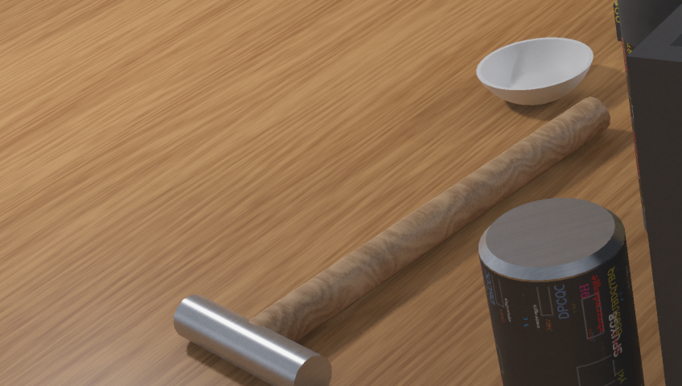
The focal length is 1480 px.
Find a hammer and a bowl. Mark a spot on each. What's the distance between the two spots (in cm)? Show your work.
Hammer: at (376, 260), depth ≈ 86.8 cm
Bowl: at (536, 70), depth ≈ 107.9 cm
Offset in the image plane ≈ 17.6 cm
Depth offset = 107.9 − 86.8 = 21.1 cm
Straight-line distance = √(offset in the image plane² + depth offset²) = √(17.6² + 21.1²) = 27.5 cm
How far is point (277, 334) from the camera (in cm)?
81.5
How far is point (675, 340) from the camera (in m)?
0.641
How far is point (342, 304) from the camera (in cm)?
85.5
